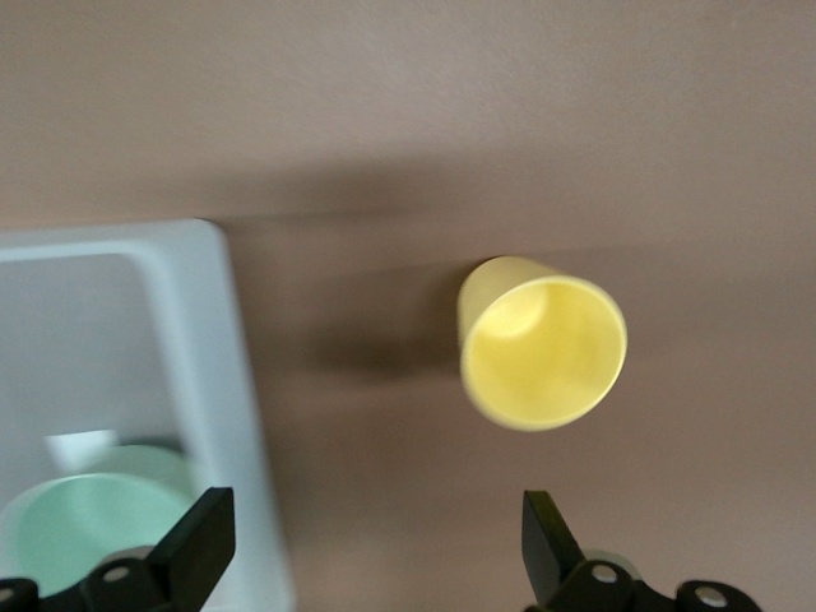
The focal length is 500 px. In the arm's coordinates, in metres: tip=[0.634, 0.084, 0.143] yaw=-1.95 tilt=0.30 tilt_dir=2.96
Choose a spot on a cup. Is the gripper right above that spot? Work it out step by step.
Cup: pixel (542, 332)
Where the gripper would land: (379, 320)
Offset right in the picture ≈ 0.098 m
Offset up in the picture ≈ -0.006 m
Picture right, in the arm's axes = (cos(yaw), sin(yaw)) = (cos(-1.95), sin(-1.95)) = (-0.370, -0.929)
Picture up, in the arm's axes = (-sin(yaw), cos(yaw)) = (0.929, -0.370)
Move = offset right · picture right + offset up · picture up = 0.098 · (-0.370, -0.929) + (-0.006) · (0.929, -0.370) = (-0.042, -0.089) m
Goal = tip + move = (0.634, 0.084) + (-0.042, -0.089) = (0.592, -0.005) m
Distance to move = √((-0.042)² + (-0.089)²) = 0.098 m
Lined up (within 0.02 m)? 0.098 ≥ 0.02, so no
